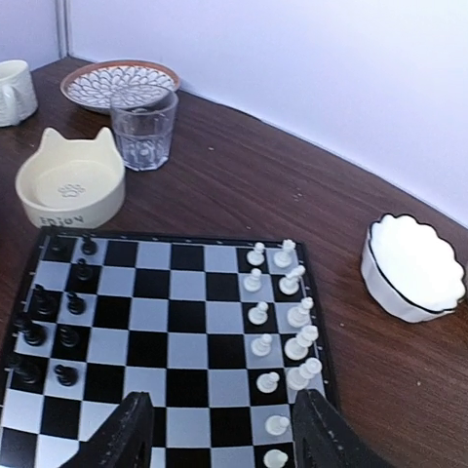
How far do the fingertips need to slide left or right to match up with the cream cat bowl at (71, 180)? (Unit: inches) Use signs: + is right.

-7.1

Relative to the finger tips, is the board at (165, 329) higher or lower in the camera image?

higher

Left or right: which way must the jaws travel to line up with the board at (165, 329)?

left

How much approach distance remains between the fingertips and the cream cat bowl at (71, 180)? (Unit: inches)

11.9

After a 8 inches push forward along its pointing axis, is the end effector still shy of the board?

no

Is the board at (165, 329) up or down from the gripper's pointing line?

down

